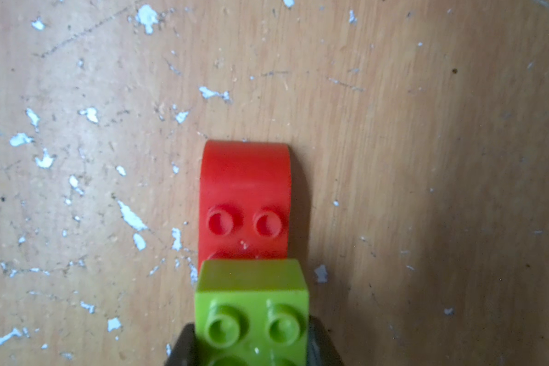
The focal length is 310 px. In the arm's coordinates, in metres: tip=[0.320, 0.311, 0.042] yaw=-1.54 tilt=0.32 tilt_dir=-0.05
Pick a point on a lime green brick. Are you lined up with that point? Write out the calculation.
Lime green brick: at (252, 344)
Going straight down, the gripper lands at: (243, 338)
Offset right in the image ≈ 0.002 m
Offset up in the image ≈ 0.006 m
Image right, in the arm's axes = (cos(yaw), sin(yaw)) = (cos(-1.54), sin(-1.54)) = (0.031, -1.000)
Image up, in the arm's axes = (-sin(yaw), cos(yaw)) = (1.000, 0.031)
Move = offset right · image right + offset up · image up = 0.002 · (0.031, -1.000) + 0.006 · (1.000, 0.031) = (0.006, -0.002) m
New position = tip + move = (0.320, 0.311) + (0.006, -0.002) = (0.326, 0.309) m
Length of the move = √(0.006² + (-0.002)²) = 0.006 m
Lined up (within 0.02 m)? 0.006 < 0.02, so yes
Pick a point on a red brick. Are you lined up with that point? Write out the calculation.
Red brick: at (244, 195)
Going straight down, the gripper lands at: (243, 338)
Offset right in the image ≈ 0.000 m
Offset up in the image ≈ 0.038 m
Image right, in the arm's axes = (cos(yaw), sin(yaw)) = (cos(-1.54), sin(-1.54)) = (0.031, -1.000)
Image up, in the arm's axes = (-sin(yaw), cos(yaw)) = (1.000, 0.031)
Move = offset right · image right + offset up · image up = 0.000 · (0.031, -1.000) + 0.038 · (1.000, 0.031) = (0.038, 0.001) m
New position = tip + move = (0.320, 0.311) + (0.038, 0.001) = (0.358, 0.312) m
Length of the move = √(0.038² + 0.001²) = 0.038 m
Lined up (within 0.02 m)? 0.038 ≥ 0.02, so no
